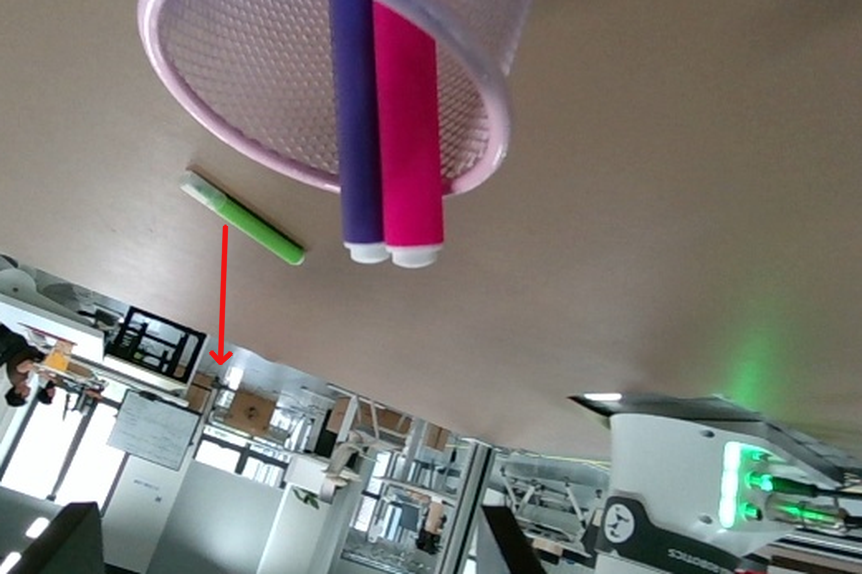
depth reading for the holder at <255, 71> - 18cm
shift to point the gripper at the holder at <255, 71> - Left: 1cm, up: 12cm
